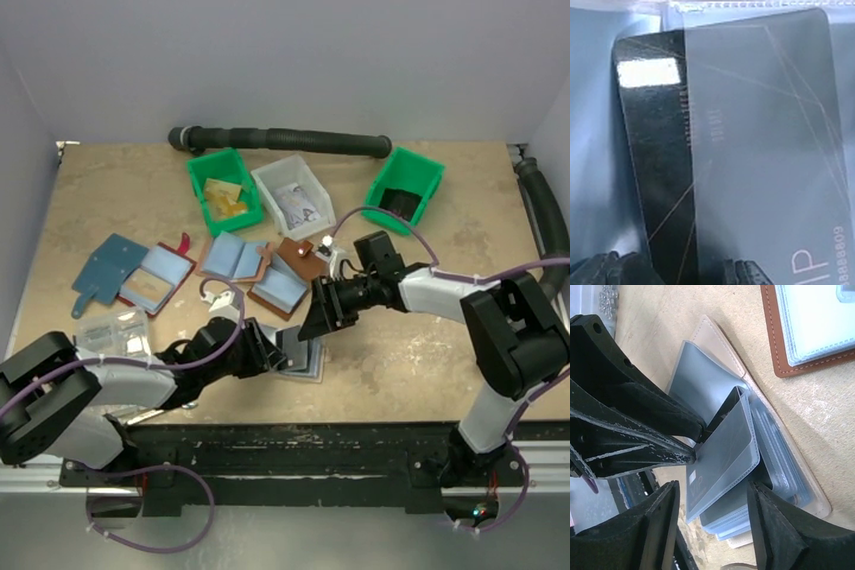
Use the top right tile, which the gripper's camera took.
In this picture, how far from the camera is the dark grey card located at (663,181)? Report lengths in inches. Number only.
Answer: 5.8
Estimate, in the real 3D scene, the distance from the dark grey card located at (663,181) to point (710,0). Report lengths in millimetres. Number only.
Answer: 47
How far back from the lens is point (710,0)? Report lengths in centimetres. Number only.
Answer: 15.5
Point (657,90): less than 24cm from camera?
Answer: yes
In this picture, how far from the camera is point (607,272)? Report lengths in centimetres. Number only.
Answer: 13.2
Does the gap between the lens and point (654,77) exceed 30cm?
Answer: no
